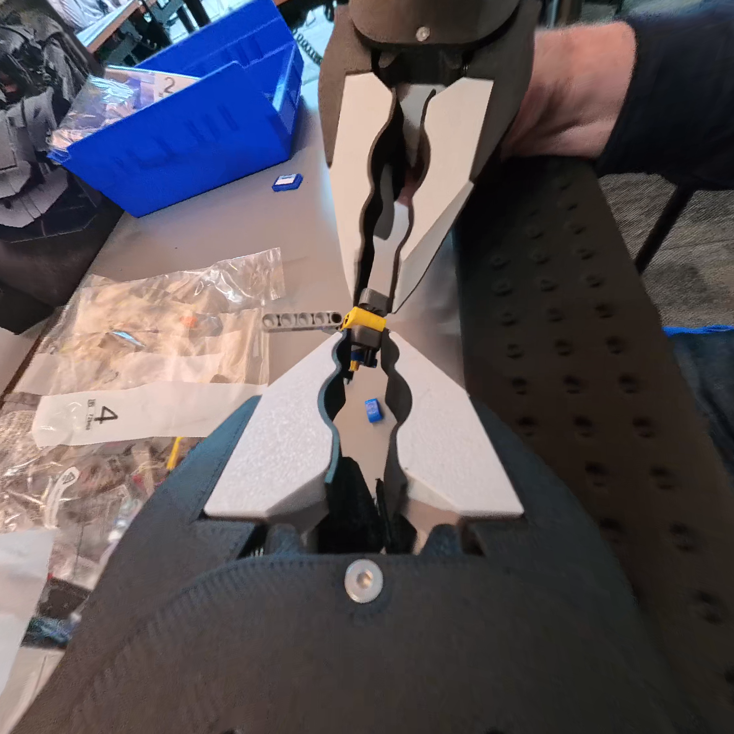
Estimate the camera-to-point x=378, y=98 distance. 13.7 cm.
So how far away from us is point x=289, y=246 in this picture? 31.4 cm.
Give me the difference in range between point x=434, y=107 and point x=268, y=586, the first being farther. 8.4 cm.
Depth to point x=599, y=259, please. 18.2 cm.
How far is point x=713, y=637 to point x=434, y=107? 22.5 cm.
